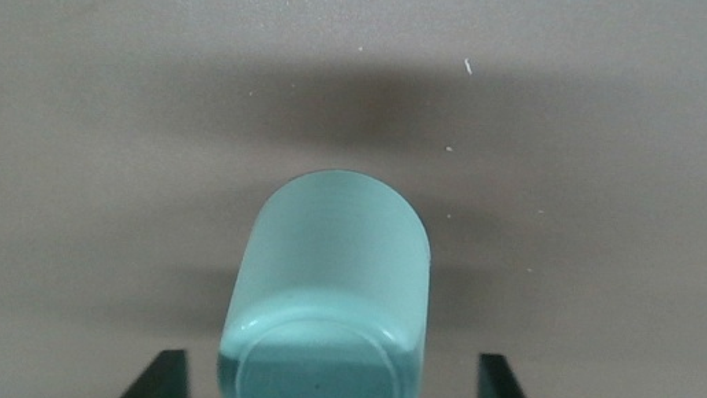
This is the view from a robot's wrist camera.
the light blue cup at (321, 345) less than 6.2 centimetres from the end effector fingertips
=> yes
